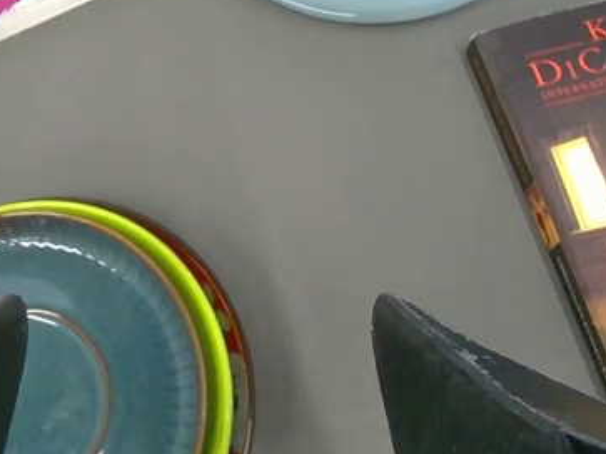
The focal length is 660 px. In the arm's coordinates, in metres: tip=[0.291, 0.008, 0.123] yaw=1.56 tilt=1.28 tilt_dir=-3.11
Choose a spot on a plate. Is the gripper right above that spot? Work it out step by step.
Plate: pixel (106, 439)
Where the gripper would land: (233, 371)
Error right in the picture ≈ -0.043 m
Error up in the picture ≈ -0.021 m
Picture right, in the arm's axes = (cos(yaw), sin(yaw)) = (cos(1.56), sin(1.56)) = (0.011, 1.000)
Picture up, in the arm's axes = (-sin(yaw), cos(yaw)) = (-1.000, 0.011)
Move = error right * picture right + error up * picture up = -0.043 * (0.011, 1.000) + (-0.021) * (-1.000, 0.011) = (0.021, -0.043) m
Goal = tip + move = (0.291, 0.008) + (0.021, -0.043) = (0.312, -0.035) m
Distance to move = sqrt(0.021^2 + (-0.043)^2) = 0.048 m
Lined up (within 0.02 m)? 0.048 >= 0.02, so no
